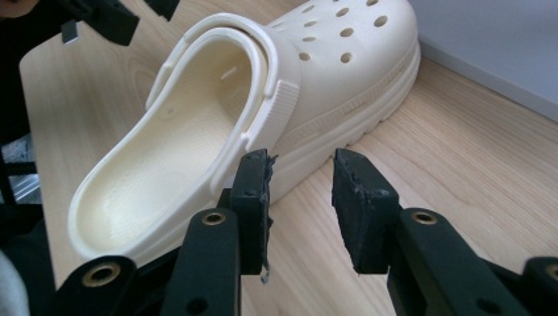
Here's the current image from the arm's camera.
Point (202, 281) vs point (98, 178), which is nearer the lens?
Point (202, 281)
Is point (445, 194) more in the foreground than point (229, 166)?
No
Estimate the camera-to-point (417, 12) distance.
9.7 inches
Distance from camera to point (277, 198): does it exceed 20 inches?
No
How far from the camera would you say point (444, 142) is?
7.6 inches
